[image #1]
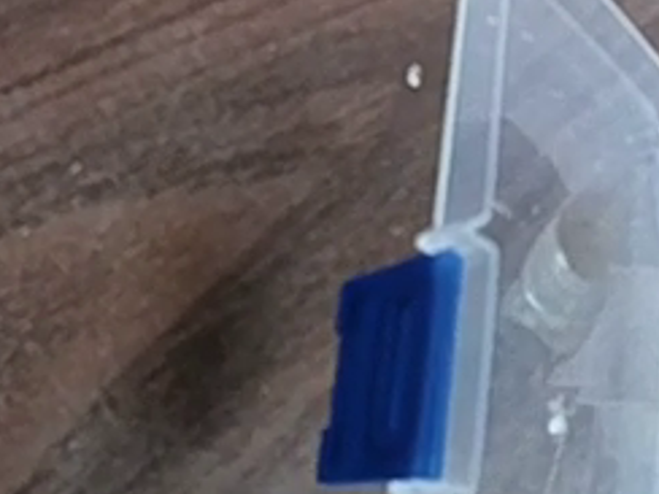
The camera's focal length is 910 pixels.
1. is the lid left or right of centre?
Right
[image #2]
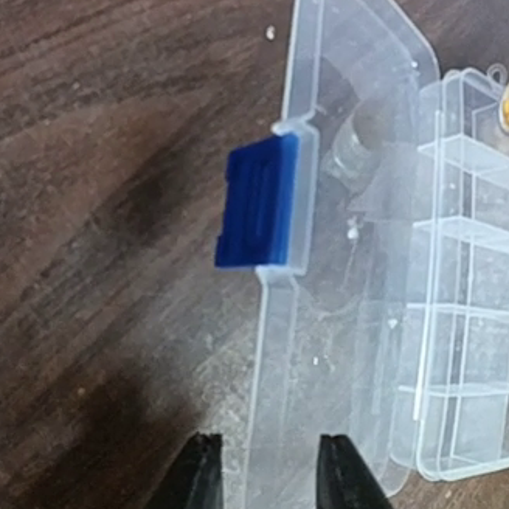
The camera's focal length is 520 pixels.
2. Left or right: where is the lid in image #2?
Right
